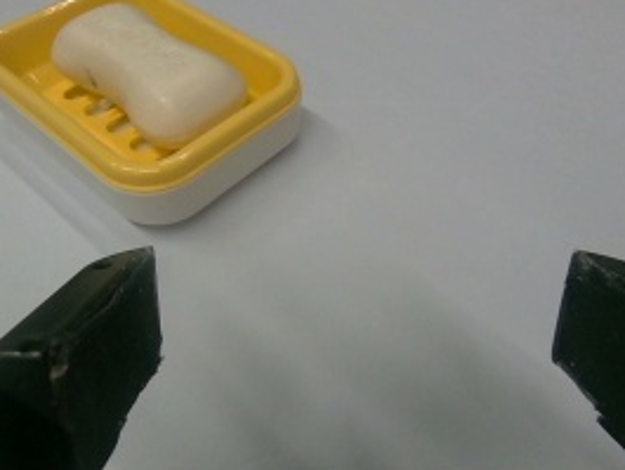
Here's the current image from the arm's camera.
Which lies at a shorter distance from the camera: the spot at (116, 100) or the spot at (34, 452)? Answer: The spot at (34, 452)
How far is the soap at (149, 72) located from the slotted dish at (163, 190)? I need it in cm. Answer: 5.5 cm
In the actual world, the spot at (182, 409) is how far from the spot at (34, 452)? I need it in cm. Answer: 10.4 cm
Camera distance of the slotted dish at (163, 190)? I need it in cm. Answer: 18.2 cm
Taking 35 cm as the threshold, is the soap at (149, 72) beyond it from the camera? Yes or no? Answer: No
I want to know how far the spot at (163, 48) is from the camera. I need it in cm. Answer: 21.4 cm
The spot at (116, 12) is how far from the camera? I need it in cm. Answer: 22.9 cm
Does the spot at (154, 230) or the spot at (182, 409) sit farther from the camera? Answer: The spot at (154, 230)
